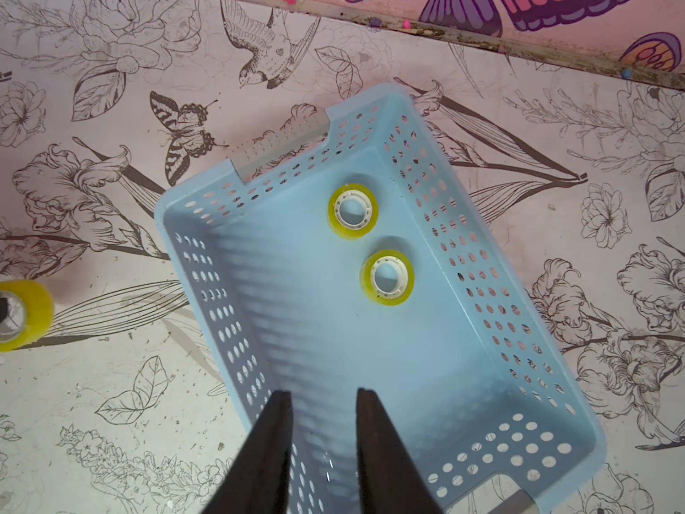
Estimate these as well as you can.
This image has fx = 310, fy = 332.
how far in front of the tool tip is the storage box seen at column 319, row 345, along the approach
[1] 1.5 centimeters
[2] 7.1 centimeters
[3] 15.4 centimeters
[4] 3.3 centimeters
3
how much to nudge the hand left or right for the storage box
left by 0.6 centimeters
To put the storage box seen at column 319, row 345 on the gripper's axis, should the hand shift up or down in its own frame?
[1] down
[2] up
1
